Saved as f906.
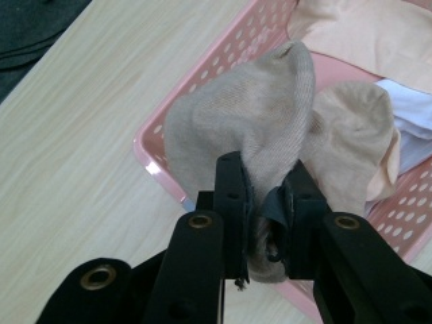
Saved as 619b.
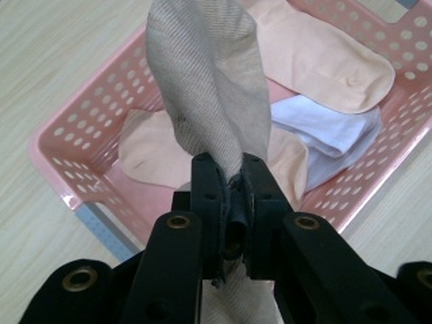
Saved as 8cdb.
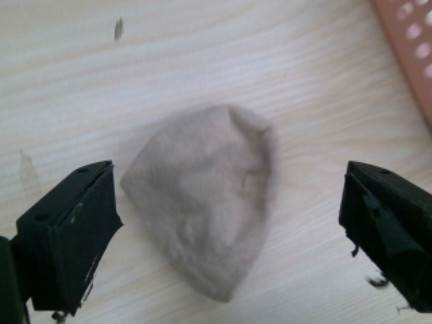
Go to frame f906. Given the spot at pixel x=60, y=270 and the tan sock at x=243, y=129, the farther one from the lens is the spot at pixel x=60, y=270.
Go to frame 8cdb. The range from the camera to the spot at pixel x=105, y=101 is 7.6 in.
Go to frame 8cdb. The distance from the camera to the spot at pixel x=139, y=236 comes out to 7.2 in.
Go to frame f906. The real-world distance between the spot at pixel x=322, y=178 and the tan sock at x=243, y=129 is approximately 5.6 in.
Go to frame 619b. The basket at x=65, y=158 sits 9.5 in from the camera.
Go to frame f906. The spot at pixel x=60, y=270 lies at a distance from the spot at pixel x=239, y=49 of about 11.8 in.
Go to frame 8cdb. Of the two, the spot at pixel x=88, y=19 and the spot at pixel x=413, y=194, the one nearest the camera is the spot at pixel x=413, y=194.
